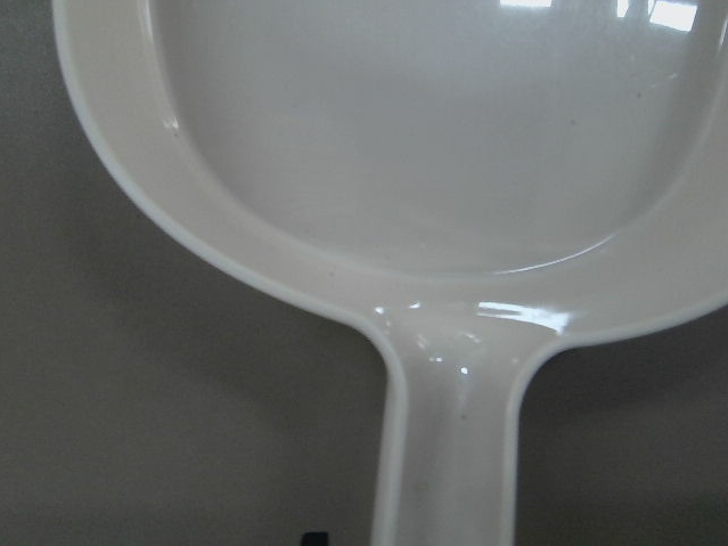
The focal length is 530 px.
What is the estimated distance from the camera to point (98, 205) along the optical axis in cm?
17.9

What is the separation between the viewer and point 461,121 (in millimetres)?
185

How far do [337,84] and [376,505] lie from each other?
148mm

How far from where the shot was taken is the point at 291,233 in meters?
0.18

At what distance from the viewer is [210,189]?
0.18 metres

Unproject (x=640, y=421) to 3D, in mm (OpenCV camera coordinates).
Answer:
(103, 55, 196)

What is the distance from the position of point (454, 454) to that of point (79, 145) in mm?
161

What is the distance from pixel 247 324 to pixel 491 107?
114mm

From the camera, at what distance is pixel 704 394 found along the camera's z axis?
197 mm

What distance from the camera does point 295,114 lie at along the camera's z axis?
0.595 ft

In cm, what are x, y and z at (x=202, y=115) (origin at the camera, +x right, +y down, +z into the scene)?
(-5.5, -5.3, 18.0)

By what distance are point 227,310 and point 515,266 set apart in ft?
0.34

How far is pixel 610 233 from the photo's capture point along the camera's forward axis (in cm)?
19.0

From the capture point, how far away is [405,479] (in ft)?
0.59

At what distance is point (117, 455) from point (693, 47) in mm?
249

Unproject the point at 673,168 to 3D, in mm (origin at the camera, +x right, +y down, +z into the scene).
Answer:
(111, -38, 190)

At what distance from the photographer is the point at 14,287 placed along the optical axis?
0.584 ft

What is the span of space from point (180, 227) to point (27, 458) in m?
0.10
